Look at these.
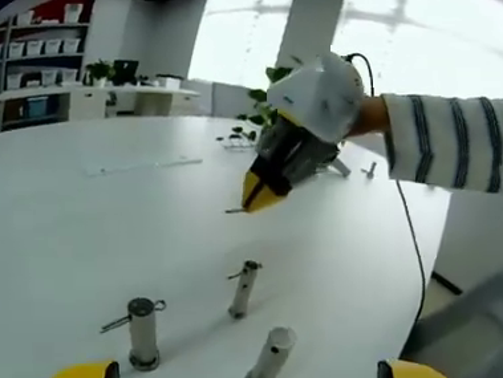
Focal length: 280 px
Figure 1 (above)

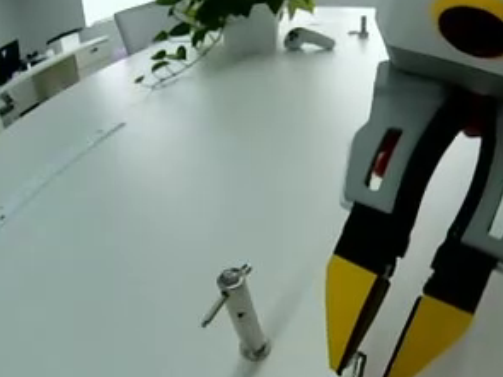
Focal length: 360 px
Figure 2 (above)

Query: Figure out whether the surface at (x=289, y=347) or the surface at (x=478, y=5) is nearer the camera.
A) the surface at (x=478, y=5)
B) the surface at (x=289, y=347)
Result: A
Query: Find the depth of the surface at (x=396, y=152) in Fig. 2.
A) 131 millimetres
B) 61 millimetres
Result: A
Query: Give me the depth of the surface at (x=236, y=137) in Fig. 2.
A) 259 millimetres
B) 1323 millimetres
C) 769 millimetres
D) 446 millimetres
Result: D
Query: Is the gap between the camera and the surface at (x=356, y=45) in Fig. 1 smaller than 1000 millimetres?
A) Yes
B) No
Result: B
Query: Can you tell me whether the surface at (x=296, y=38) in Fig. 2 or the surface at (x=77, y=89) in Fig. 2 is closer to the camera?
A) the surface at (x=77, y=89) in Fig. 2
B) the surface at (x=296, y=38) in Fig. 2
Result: B
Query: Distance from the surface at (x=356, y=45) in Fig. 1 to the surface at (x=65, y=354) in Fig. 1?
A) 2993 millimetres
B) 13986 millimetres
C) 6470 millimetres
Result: A
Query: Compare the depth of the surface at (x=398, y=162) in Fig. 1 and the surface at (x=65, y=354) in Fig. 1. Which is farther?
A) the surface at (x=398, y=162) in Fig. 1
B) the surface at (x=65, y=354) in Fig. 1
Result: A
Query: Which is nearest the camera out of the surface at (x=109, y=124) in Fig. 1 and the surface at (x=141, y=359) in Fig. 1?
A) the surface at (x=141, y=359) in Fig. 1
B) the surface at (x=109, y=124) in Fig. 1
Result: A
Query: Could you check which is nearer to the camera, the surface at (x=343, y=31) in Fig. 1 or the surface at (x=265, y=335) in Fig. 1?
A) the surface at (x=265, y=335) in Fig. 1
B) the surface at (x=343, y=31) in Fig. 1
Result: A
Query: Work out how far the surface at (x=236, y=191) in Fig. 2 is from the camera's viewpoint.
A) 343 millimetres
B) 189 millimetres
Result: A
